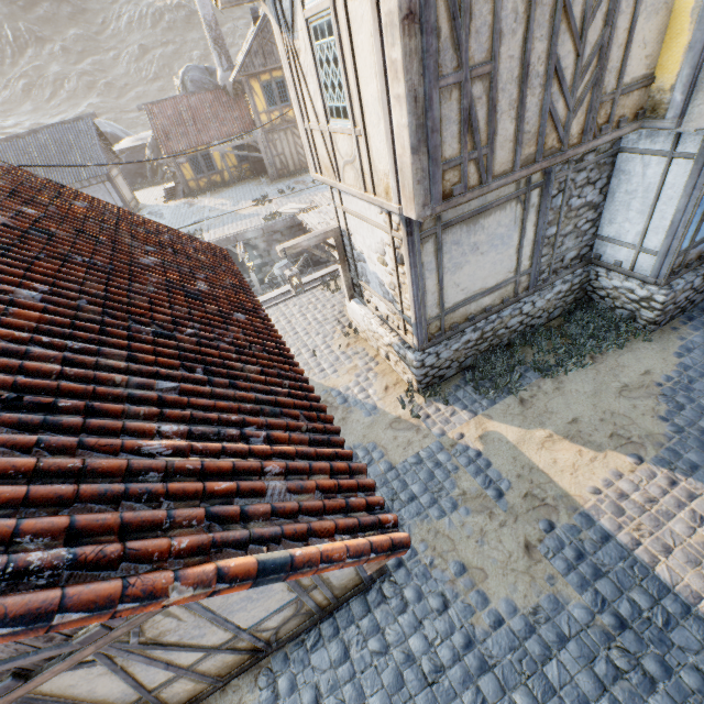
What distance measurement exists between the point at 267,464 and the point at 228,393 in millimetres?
933

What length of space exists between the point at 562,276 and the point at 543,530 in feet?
18.6

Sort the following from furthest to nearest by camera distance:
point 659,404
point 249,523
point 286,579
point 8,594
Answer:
point 659,404
point 249,523
point 286,579
point 8,594

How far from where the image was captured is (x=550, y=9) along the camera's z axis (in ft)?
13.9

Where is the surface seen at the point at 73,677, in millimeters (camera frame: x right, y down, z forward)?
(-2537, 2958, 3203)

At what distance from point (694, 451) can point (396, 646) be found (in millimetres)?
5605

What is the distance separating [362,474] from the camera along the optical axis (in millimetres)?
3320

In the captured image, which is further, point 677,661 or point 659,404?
point 659,404

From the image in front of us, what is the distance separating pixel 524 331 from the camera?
839cm

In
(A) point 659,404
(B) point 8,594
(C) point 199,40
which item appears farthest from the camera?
(C) point 199,40

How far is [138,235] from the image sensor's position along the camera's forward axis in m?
6.16

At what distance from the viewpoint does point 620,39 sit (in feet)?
16.1

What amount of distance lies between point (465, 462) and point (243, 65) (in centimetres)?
2503

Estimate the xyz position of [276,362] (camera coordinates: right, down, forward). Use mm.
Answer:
(-967, 134, 4520)

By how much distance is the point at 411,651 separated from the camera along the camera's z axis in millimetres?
4605

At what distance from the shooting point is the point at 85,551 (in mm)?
1655

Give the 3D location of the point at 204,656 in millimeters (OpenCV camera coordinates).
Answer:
(-1732, 3561, 4121)

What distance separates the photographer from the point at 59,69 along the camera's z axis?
6844cm

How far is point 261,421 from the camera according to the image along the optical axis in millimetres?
3217

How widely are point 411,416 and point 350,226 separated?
14.2ft

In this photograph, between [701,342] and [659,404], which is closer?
[659,404]

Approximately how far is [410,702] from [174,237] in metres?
8.35

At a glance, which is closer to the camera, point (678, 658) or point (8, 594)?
point (8, 594)
